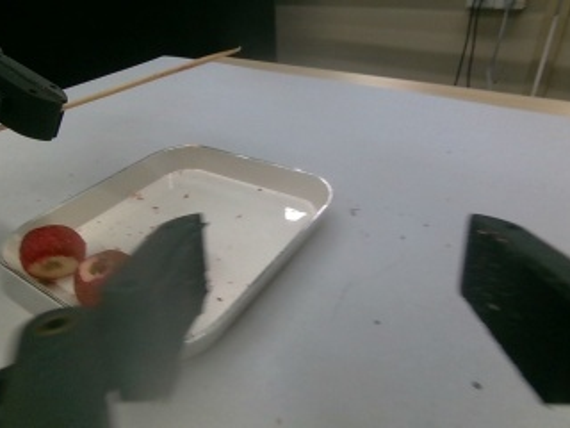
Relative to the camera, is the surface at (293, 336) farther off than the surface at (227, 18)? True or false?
false
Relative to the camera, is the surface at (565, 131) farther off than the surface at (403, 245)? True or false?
true
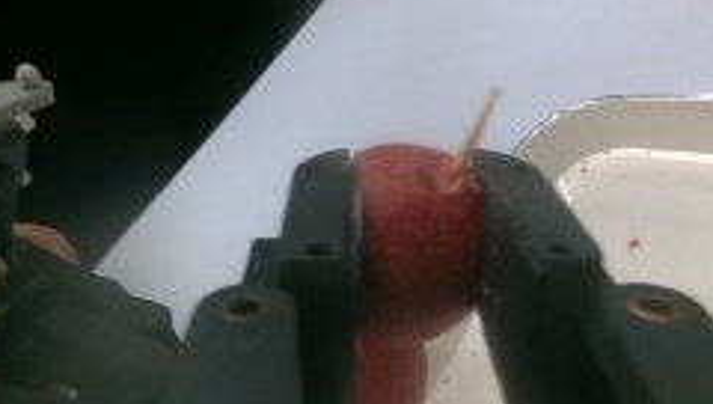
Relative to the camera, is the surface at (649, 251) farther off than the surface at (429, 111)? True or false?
false
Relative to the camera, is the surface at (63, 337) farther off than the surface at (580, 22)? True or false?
false
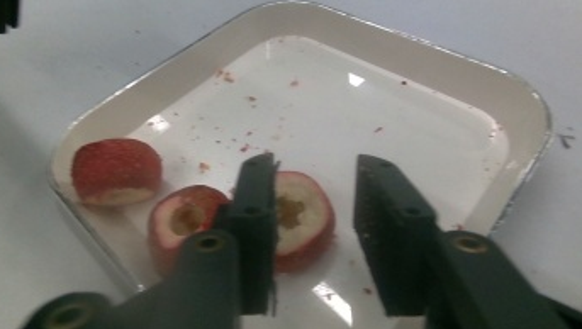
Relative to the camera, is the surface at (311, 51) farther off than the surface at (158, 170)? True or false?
true
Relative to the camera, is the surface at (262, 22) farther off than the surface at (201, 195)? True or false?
true
